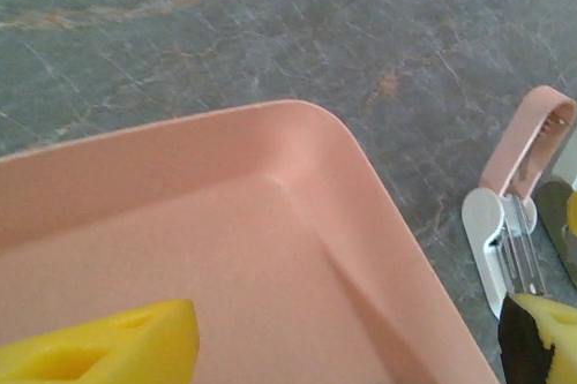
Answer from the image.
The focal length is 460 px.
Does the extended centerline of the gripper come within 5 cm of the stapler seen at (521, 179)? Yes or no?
no
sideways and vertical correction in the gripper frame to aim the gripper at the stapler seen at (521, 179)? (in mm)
Move the gripper 87 mm right and 40 mm down.
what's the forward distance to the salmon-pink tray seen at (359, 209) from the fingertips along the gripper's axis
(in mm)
I'd say 72 mm.
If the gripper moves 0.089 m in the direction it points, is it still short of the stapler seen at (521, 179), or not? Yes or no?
yes
